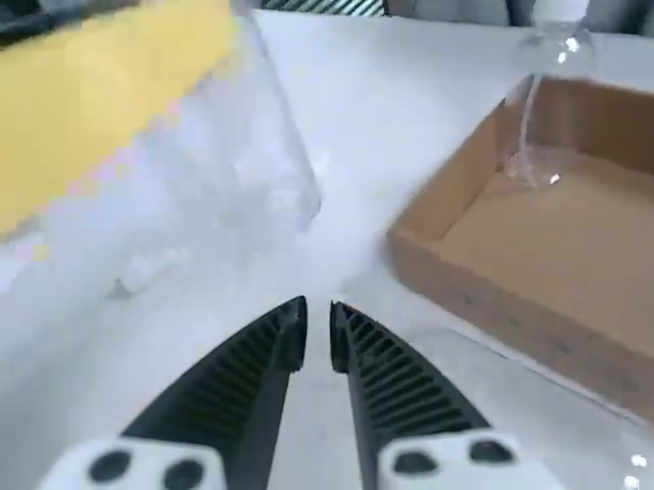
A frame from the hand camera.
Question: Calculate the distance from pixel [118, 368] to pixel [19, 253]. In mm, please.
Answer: It comes to 169 millimetres.

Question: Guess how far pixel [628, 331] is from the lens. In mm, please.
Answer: The depth is 229 millimetres.

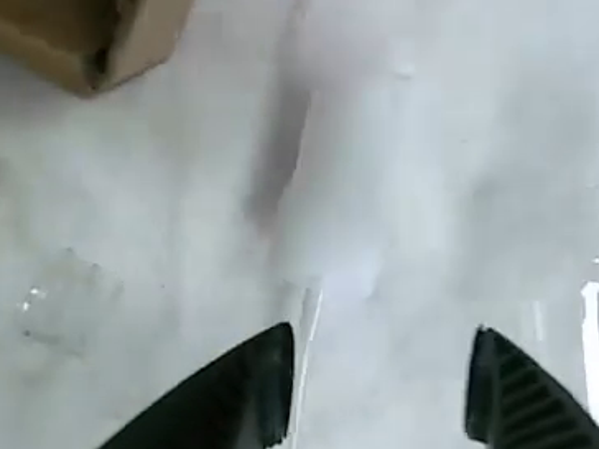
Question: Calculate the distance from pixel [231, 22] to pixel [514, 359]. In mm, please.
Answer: It comes to 84 millimetres.

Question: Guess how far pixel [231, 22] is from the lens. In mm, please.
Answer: The depth is 150 millimetres.

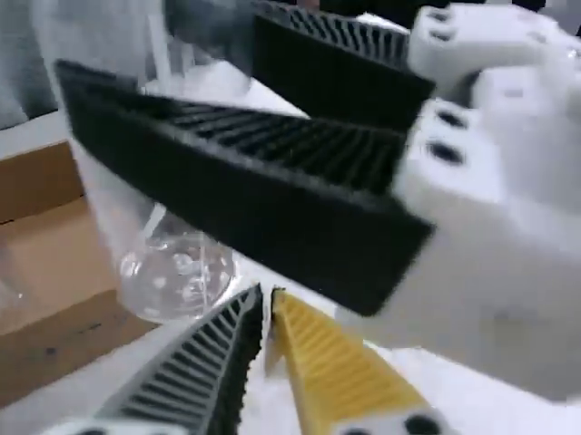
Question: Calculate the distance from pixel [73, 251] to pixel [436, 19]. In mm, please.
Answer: It comes to 295 millimetres.

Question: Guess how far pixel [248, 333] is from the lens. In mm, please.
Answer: The depth is 114 millimetres.

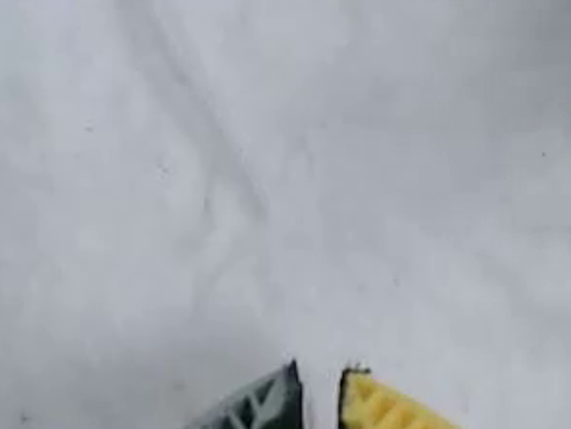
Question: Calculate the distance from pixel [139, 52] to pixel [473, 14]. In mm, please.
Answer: It comes to 83 millimetres.

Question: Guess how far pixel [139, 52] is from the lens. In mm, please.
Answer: The depth is 220 millimetres.

